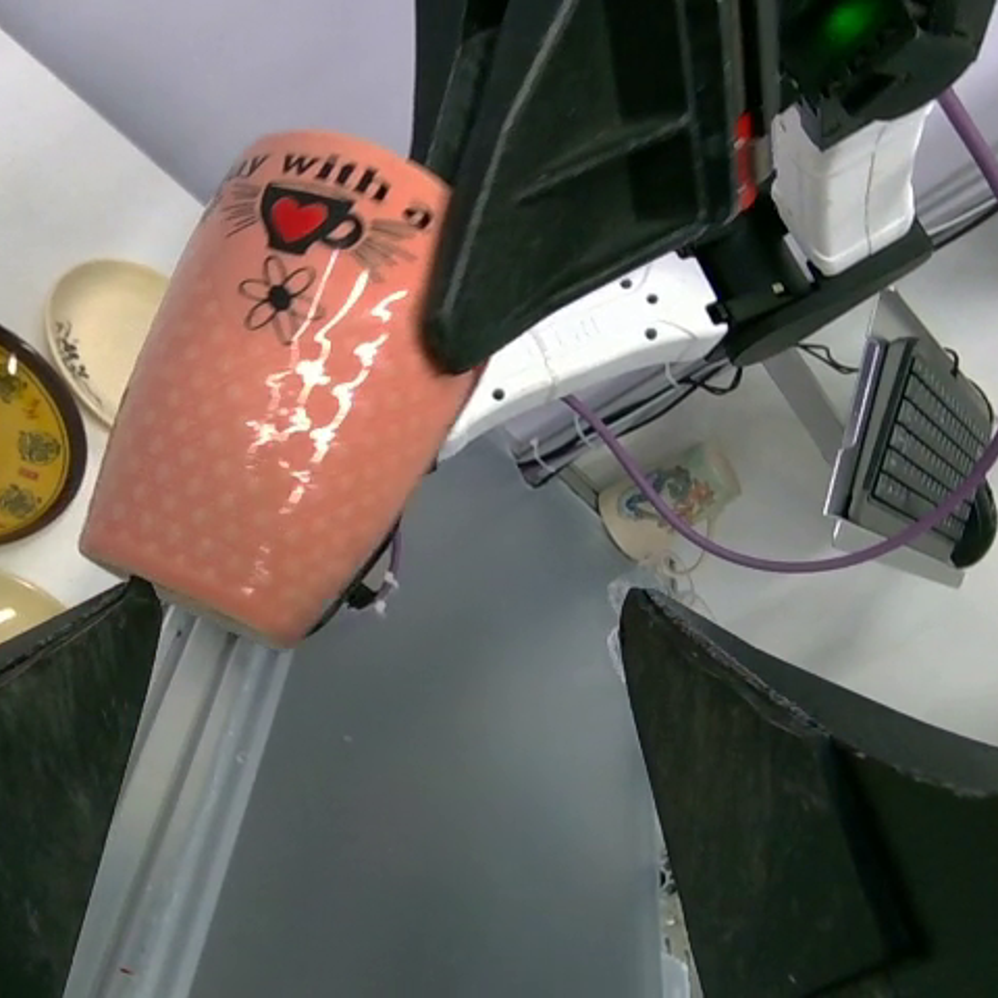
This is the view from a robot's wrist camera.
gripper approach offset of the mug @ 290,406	19mm.
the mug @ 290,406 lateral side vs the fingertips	Left.
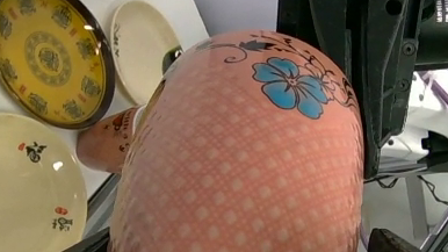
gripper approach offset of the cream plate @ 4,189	162mm.
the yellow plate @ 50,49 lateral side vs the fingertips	Left.
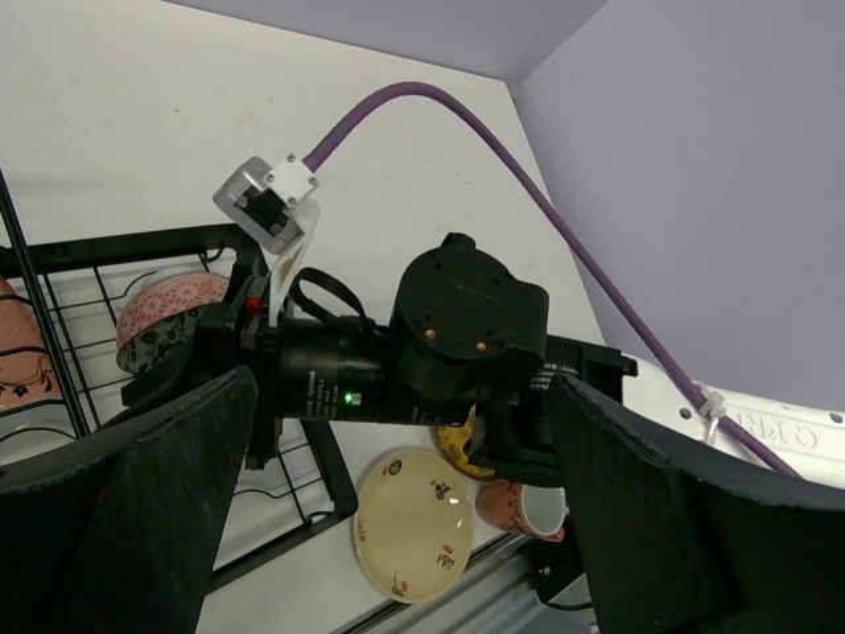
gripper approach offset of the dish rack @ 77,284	216mm.
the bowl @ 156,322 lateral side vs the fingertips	Left.
